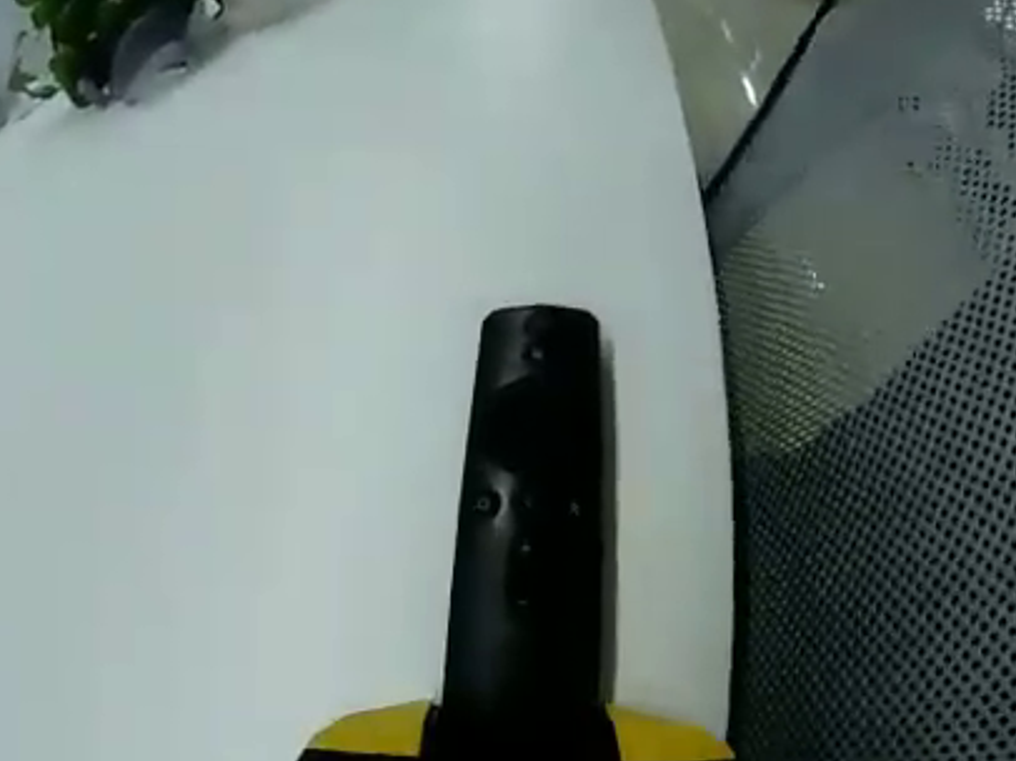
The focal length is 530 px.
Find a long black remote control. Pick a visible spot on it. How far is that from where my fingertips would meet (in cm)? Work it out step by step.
Where the fingertips would meet: pixel (513, 648), depth ≈ 12.4 cm
Long black remote control: pixel (514, 732), depth ≈ 10.5 cm
Forward = object depth − fingertip depth = 10.5 − 12.4 = -1.9 cm
Right of the fingertips ≈ 0.0 cm
Down from the fingertips ≈ 1.3 cm
Total distance = √(forward² + right² + down²) = √((-1.9)² + 0.0² + 1.3²) = 2.3 cm
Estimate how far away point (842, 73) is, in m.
0.14
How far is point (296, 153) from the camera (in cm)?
24.8
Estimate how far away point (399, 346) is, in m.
0.18
